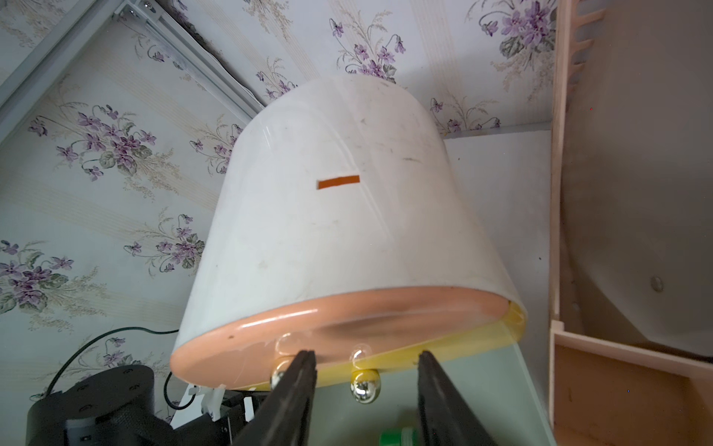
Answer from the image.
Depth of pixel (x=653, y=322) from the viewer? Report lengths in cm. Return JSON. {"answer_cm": 14.7}
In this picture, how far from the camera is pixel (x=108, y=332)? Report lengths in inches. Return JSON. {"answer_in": 17.4}
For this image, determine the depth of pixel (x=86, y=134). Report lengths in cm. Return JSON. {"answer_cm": 40.1}
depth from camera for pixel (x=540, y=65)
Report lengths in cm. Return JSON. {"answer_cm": 32.3}
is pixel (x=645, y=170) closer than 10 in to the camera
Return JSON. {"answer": true}
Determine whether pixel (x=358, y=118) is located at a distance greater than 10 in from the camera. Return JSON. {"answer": false}
